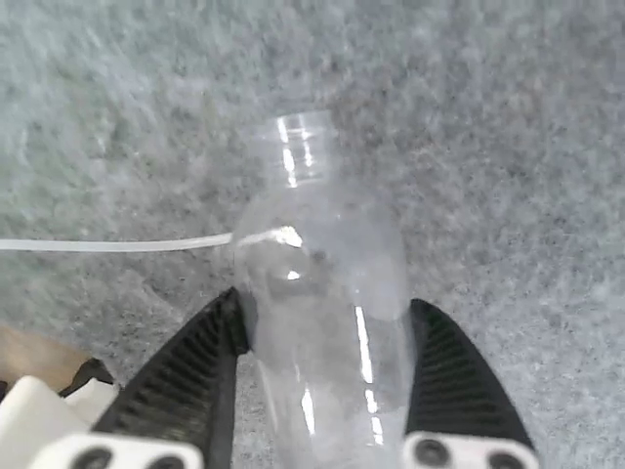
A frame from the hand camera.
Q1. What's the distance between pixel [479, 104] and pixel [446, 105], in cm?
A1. about 1.1 cm

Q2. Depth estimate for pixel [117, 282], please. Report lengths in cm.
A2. about 14.5 cm

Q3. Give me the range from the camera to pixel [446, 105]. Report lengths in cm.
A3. about 13.7 cm

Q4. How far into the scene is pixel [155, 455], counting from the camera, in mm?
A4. about 72 mm

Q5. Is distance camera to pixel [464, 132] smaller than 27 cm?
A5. yes

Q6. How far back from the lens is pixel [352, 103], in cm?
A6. about 13.3 cm

